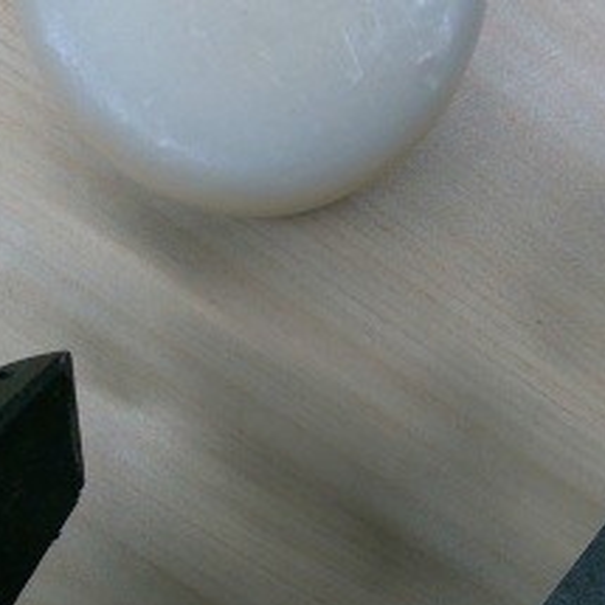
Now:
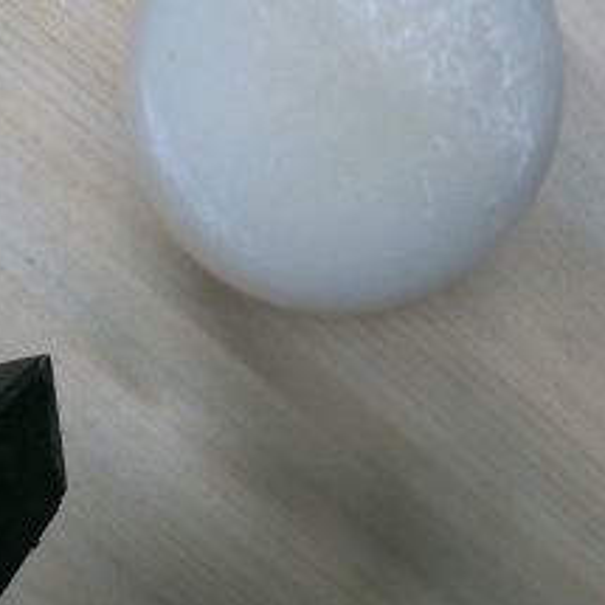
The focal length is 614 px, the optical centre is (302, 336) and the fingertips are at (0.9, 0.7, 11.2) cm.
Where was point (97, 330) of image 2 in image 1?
[35, 277]
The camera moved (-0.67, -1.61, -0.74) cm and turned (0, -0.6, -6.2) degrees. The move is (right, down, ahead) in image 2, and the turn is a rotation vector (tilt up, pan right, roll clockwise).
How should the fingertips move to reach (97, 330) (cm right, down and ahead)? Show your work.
Same point in image 1: (35, 277)
Lens distortion: small
With the camera's turn undone = (35, 277) rotated by (0, 0.6, 6.2) degrees = (50, 249)
Shift in y = 249 - 330 = -81 px
Pixels from centre = 249 - 336 = -87 px
Depth = (focal length * move down - pixels from centre * move ahead) / shift = (614 * (-1.61) - (-87) * (-0.74)) / (-81) = (-988.54 - 64.38) / (-81) = -1052.92 / (-81) = 13.0 cm
Right of the camera = (x - centre x) * depth / focal length = (97 - 302) * 13.0 / 614 = -4.3 cm
Down from the camera = (y - centre y) * depth / focal length = (330 - 336) * 13.0 / 614 = -0.1 cm
Offset = (right, down, depth) - fingertips = (-4.3, -0.1, 13.0) - (0.9, 0.7, 11.2) = (-5.2, -0.8, 1.8) cm
Between the fingers? no
